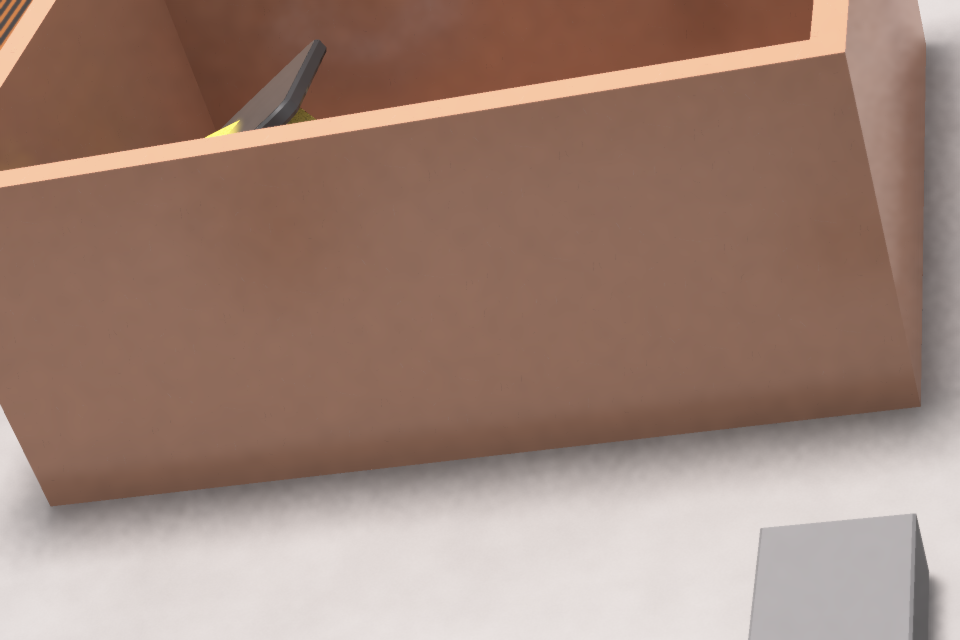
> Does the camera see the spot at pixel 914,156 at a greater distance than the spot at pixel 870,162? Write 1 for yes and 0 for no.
1
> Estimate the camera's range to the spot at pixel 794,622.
roughly 81.7 centimetres
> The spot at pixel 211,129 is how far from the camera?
roughly 126.5 centimetres
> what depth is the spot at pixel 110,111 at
roughly 114.4 centimetres
